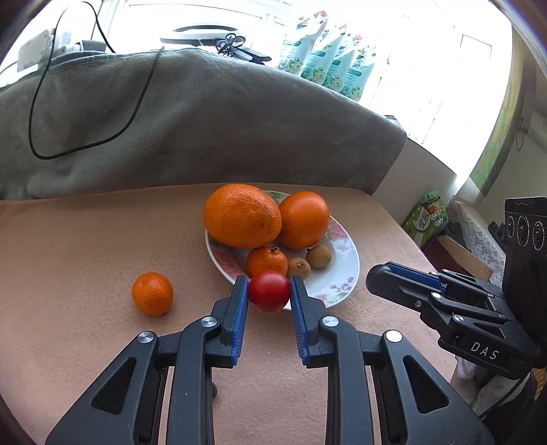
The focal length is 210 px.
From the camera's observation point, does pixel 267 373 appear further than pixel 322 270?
No

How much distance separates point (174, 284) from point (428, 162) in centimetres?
71.5

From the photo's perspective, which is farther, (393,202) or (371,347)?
(393,202)

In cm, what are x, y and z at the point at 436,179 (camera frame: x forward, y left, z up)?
(59.0, -62.7, 18.1)

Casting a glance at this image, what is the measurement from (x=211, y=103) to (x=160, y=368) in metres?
0.24

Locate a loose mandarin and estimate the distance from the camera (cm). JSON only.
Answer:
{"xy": [152, 293], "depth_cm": 13.9}

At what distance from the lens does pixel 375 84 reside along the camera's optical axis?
3.425 feet

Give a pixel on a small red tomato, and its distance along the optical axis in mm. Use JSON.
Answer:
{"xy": [268, 290], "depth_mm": 112}

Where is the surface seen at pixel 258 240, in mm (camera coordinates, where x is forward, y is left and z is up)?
(183, 9, -11)

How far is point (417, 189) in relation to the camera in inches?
22.81

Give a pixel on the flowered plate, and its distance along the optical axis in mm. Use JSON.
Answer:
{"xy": [345, 277], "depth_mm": 216}

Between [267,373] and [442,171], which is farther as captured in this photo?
[442,171]

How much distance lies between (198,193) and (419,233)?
76.0 cm

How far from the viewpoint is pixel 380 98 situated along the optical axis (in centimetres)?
109.2

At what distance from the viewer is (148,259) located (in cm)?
18.8

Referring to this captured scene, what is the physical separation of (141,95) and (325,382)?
336mm

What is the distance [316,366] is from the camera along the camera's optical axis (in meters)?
0.07

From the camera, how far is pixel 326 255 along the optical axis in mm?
233

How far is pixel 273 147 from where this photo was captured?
0.28 metres

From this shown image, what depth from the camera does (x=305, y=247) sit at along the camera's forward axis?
0.24 metres
